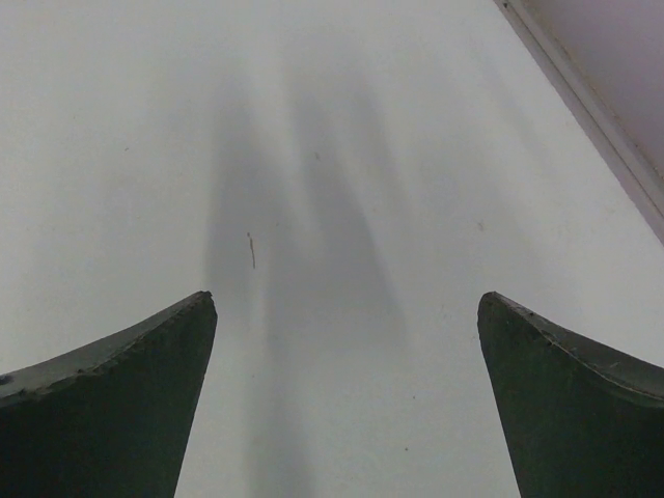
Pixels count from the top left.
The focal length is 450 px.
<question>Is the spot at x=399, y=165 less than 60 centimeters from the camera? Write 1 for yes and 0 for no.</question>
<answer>1</answer>
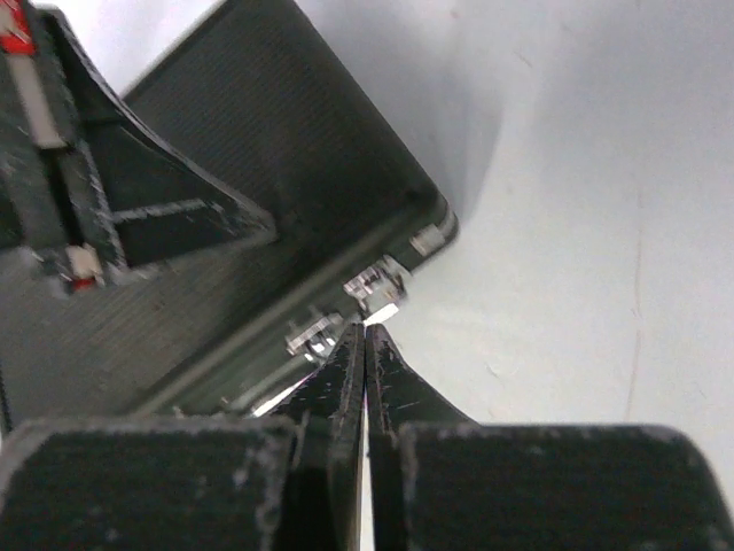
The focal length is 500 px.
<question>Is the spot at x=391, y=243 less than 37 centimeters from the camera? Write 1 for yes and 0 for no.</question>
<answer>1</answer>
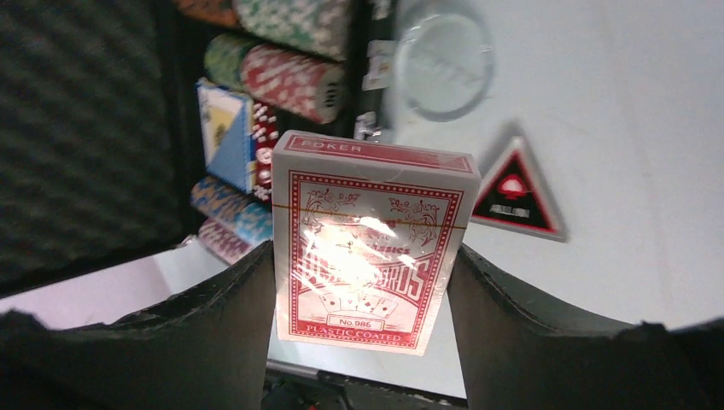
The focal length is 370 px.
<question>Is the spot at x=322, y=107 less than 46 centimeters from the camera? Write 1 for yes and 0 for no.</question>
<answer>1</answer>
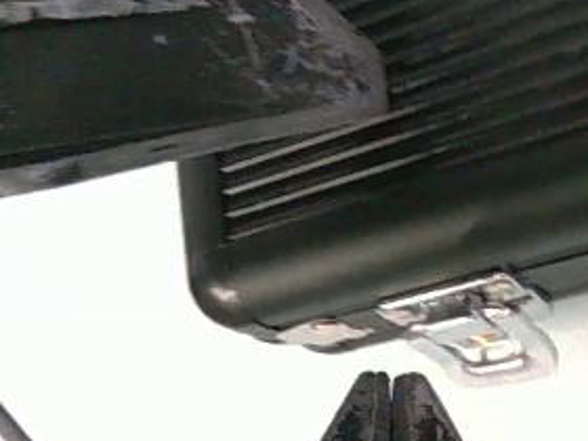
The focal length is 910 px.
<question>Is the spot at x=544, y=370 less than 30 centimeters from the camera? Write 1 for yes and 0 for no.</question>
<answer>1</answer>
